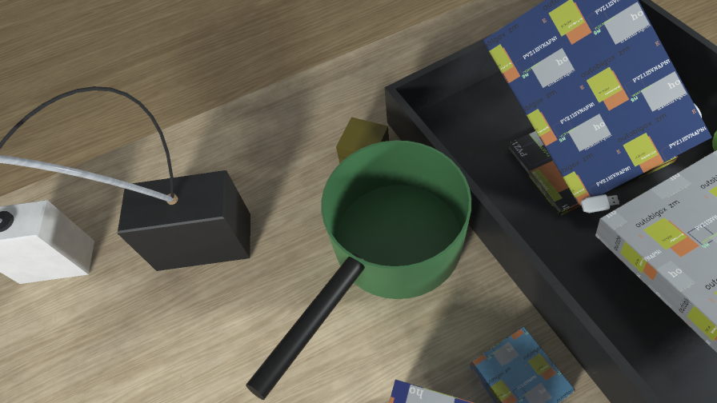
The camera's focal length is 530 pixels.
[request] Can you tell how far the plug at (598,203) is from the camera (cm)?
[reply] About 63.5 cm from the camera.
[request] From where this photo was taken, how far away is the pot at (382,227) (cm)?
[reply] Close to 68.2 cm.
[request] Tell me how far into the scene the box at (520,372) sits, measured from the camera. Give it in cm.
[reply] Estimated at 55.2 cm.
